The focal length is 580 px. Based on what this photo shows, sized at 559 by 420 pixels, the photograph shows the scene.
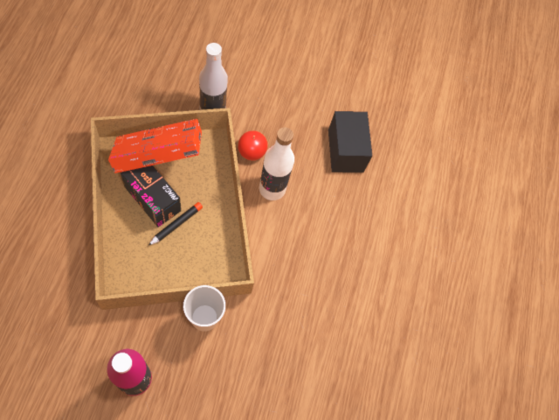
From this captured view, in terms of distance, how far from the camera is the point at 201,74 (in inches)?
47.97

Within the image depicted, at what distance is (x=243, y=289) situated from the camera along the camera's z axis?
45.62 inches

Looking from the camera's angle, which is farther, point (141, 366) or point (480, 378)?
point (480, 378)

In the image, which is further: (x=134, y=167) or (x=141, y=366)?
(x=134, y=167)

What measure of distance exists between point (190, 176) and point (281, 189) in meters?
0.207

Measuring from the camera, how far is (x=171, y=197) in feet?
3.872

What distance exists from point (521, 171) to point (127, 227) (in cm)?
90.7

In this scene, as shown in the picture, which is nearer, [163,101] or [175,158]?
[175,158]

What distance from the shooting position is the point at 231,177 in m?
1.296

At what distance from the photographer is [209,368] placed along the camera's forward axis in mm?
1129

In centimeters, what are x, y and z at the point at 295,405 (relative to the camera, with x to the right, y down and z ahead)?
(3.0, 37.3, 112.1)

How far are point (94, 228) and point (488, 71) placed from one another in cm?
103.6

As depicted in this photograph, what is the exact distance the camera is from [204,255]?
3.991 ft

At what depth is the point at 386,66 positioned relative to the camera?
1.470 m

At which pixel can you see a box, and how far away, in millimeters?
(155, 146), 1160 millimeters

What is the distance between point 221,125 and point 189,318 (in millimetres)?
473

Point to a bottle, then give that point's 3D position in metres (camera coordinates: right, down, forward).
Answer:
[277,166], at (-0.005, -0.085, 1.153)

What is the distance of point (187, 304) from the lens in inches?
43.08

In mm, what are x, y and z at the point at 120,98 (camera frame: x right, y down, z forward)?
(-369, -259, 1348)
